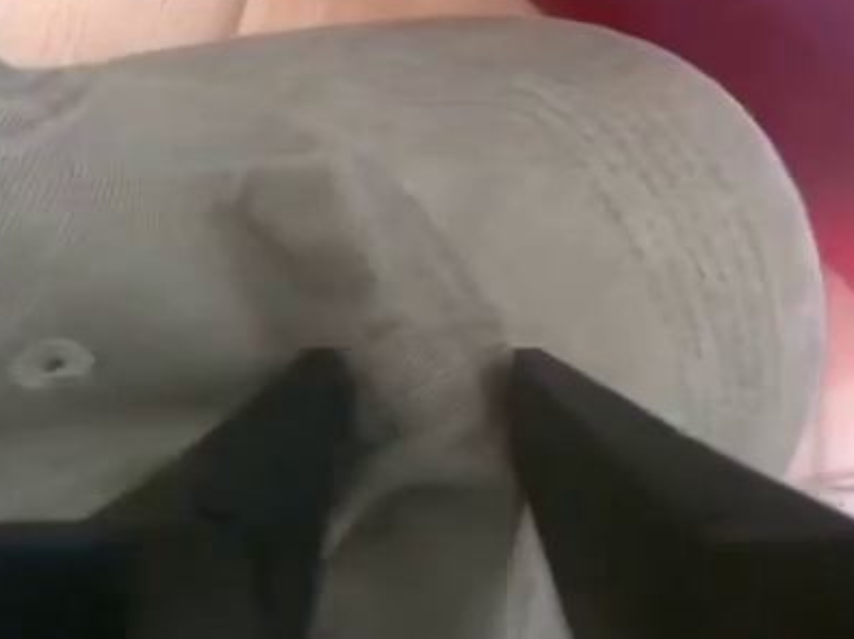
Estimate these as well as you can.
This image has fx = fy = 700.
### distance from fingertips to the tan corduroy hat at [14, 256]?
63 mm.

